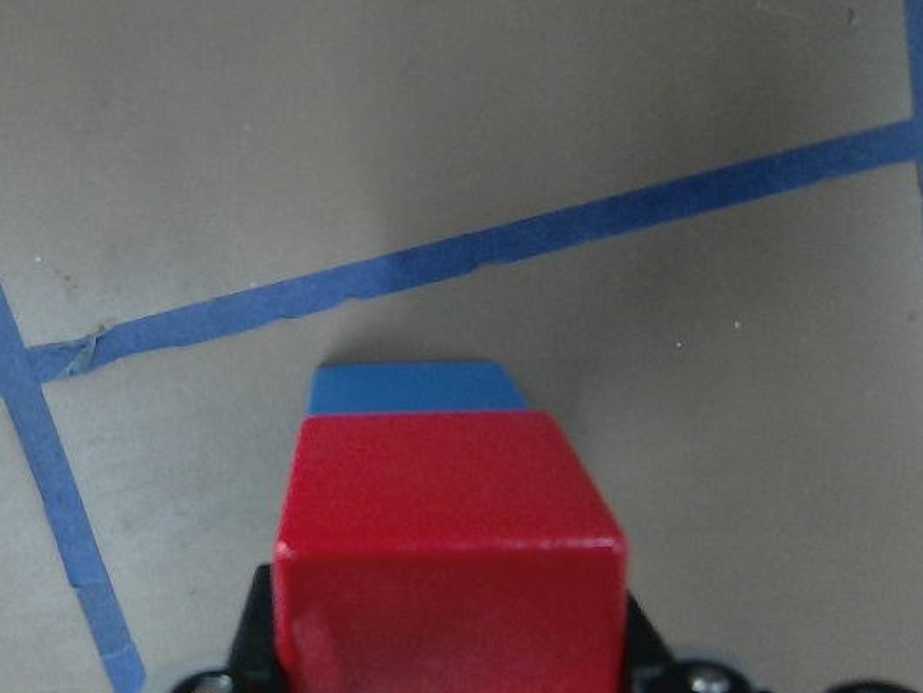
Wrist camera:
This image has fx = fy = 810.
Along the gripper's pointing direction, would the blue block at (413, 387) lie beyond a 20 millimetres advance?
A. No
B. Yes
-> B
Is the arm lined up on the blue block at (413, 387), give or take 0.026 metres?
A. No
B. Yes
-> A
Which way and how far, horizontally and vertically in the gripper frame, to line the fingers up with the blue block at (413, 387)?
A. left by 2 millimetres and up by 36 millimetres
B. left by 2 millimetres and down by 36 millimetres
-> A
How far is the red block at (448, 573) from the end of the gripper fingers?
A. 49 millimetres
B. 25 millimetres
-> A
